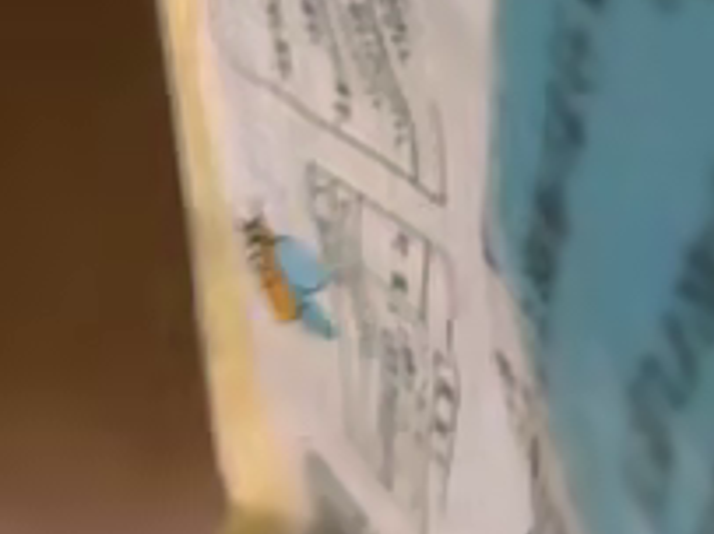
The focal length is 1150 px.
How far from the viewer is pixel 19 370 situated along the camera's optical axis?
52.4cm

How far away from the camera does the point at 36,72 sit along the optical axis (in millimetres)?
554

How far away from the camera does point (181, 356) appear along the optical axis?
0.48m

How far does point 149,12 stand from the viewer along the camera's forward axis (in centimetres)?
52.8

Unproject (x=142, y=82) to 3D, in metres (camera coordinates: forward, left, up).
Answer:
(0.522, 0.088, 0.080)

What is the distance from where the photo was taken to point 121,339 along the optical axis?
1.644 feet

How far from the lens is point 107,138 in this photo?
0.53 meters

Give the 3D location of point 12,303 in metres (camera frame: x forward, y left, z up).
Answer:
(0.533, 0.139, -0.014)

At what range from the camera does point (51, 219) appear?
53.2cm

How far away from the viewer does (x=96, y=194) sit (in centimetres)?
52.2

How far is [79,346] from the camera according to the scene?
20.11 inches

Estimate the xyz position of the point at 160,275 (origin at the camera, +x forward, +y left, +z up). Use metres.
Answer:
(0.497, 0.075, -0.003)
